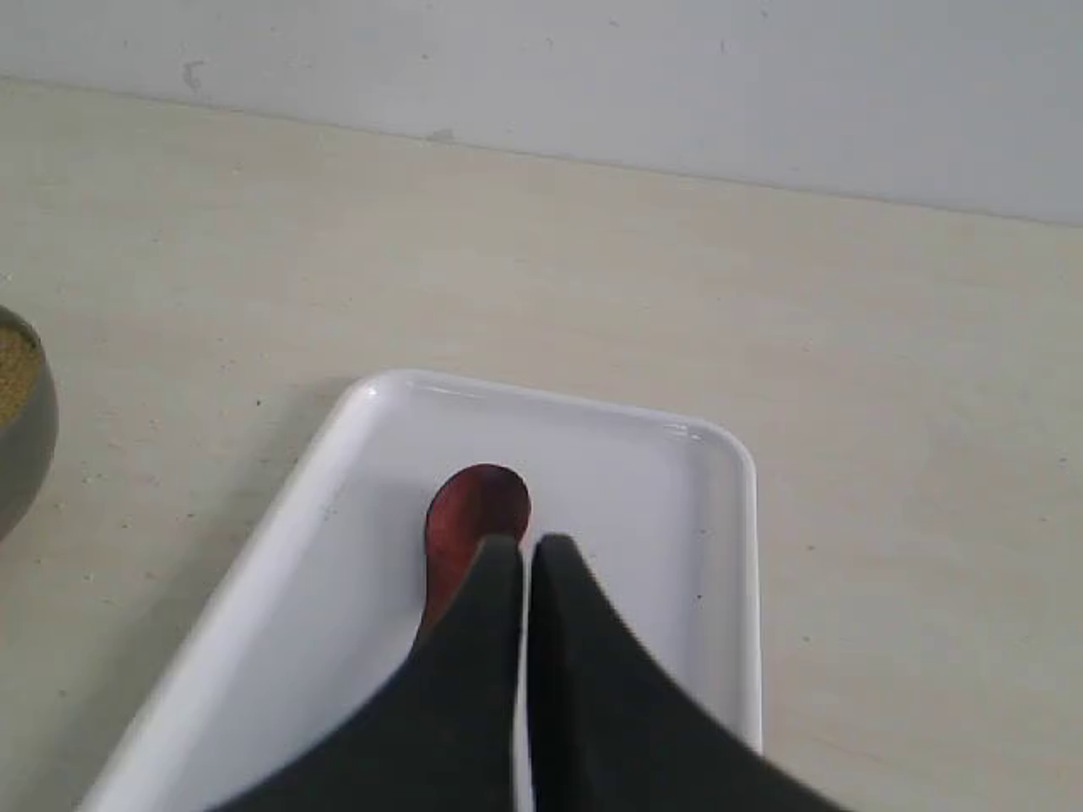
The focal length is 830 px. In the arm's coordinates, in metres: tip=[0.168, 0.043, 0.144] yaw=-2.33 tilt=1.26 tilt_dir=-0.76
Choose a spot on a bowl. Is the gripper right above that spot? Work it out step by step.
Bowl: at (27, 435)
Where the gripper would land: below the picture
Error right in the picture ≈ -0.177 m
Error up in the picture ≈ 0.148 m
Picture right, in the arm's axes = (cos(yaw), sin(yaw)) = (cos(-2.33), sin(-2.33)) = (-0.688, -0.725)
Picture up, in the arm's axes = (-sin(yaw), cos(yaw)) = (0.725, -0.688)
Move = error right × picture right + error up × picture up = -0.177 × (-0.688, -0.725) + 0.148 × (0.725, -0.688) = (0.229, 0.027) m
New position = tip + move = (0.168, 0.043) + (0.229, 0.027) = (0.397, 0.070) m
Distance to move = √(0.229² + 0.027²) = 0.231 m
Lined up (within 0.02 m)? 0.231 ≥ 0.02, so no
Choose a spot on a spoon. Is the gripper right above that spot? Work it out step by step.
Spoon: at (483, 499)
Where the gripper would land: below the picture
Error right in the picture ≈ -0.018 m
Error up in the picture ≈ 0.167 m
Picture right, in the arm's axes = (cos(yaw), sin(yaw)) = (cos(-2.33), sin(-2.33)) = (-0.688, -0.725)
Picture up, in the arm's axes = (-sin(yaw), cos(yaw)) = (0.725, -0.688)
Move = error right × picture right + error up × picture up = -0.018 × (-0.688, -0.725) + 0.167 × (0.725, -0.688) = (0.133, -0.102) m
New position = tip + move = (0.168, 0.043) + (0.133, -0.102) = (0.301, -0.059) m
Distance to move = √(0.133² + (-0.102)²) = 0.168 m
Lined up (within 0.02 m)? 0.168 ≥ 0.02, so no
